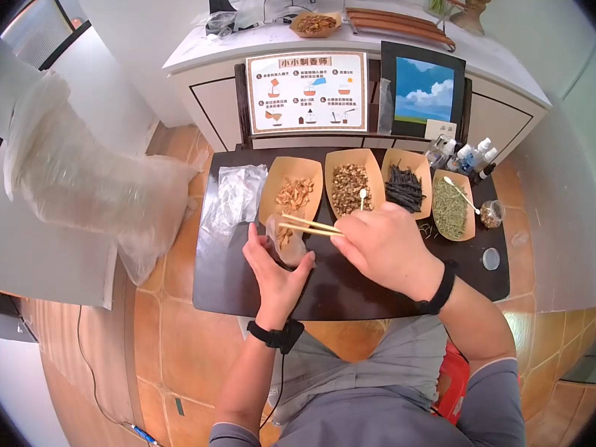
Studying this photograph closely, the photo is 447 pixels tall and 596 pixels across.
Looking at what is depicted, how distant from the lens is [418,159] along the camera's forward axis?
1.551 feet

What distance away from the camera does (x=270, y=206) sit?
48.5cm

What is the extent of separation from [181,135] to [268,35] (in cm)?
115.2

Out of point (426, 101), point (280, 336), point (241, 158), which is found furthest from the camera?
point (241, 158)

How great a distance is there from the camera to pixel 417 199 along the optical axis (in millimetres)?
452

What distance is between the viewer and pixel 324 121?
1.719ft

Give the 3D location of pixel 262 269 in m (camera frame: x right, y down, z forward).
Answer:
(-0.060, 0.078, 0.383)

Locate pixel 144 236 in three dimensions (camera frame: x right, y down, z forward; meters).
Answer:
(-0.723, 0.063, 0.904)

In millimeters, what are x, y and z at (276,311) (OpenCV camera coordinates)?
(-36, 148, 368)

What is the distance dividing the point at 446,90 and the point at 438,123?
0.321 feet

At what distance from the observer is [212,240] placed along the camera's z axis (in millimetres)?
470

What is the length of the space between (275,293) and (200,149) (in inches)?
46.44

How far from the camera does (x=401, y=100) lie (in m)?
0.462

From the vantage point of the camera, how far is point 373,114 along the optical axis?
19.72 inches

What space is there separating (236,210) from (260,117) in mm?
245

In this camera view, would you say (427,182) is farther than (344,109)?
No

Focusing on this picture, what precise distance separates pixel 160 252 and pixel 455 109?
1.391 m

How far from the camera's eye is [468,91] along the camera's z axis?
1.331 feet

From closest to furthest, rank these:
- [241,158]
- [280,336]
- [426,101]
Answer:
[280,336] → [426,101] → [241,158]

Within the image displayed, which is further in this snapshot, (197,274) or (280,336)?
(197,274)

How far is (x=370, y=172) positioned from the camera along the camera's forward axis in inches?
18.81

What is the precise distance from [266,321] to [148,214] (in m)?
0.816
